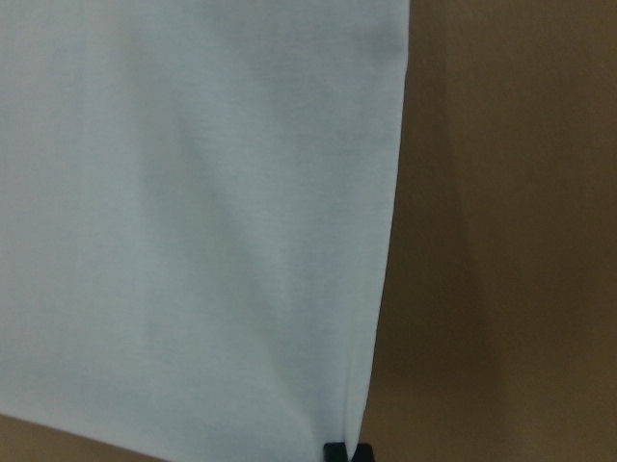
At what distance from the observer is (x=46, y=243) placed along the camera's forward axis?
204 mm

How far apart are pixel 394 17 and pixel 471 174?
7.0cm

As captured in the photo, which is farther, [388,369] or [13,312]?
[13,312]

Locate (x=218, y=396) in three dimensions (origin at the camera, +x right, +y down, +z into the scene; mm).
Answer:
(-40, 73, 194)

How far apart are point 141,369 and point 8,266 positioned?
8.0cm

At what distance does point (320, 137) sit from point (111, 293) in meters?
0.12

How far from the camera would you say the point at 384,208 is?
18.4 cm

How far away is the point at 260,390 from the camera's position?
0.623 feet

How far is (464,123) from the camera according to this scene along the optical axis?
17.8 cm

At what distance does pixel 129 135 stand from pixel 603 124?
194 millimetres

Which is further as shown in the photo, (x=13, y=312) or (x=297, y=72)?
(x=13, y=312)

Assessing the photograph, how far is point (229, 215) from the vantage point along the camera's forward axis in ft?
0.62

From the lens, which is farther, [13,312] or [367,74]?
[13,312]

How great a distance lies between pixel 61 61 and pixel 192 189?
0.278 ft

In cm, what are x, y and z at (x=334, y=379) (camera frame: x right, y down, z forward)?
(1.0, 6.2, 18.2)

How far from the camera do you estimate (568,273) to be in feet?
0.57

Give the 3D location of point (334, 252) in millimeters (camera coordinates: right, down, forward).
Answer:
(10, 10, 184)

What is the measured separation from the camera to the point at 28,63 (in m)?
0.20

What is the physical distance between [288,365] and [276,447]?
0.04 m

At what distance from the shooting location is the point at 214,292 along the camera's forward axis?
0.19m

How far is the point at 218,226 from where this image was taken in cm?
19.1
